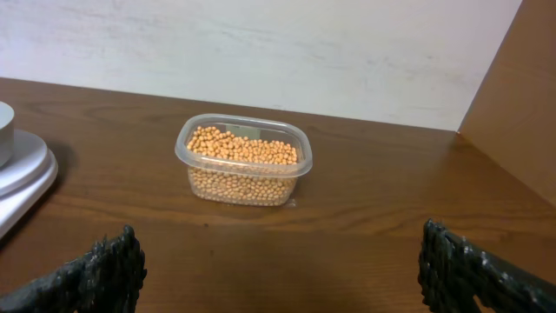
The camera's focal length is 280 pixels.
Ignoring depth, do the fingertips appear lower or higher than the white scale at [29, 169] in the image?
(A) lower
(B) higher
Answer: (A) lower
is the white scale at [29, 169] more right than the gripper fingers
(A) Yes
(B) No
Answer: (B) No
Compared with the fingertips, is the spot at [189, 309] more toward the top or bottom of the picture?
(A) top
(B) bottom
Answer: (B) bottom
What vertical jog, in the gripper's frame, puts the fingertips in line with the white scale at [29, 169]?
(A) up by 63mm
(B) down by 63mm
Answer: (B) down by 63mm
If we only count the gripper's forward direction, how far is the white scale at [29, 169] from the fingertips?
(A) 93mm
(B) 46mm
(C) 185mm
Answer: (C) 185mm
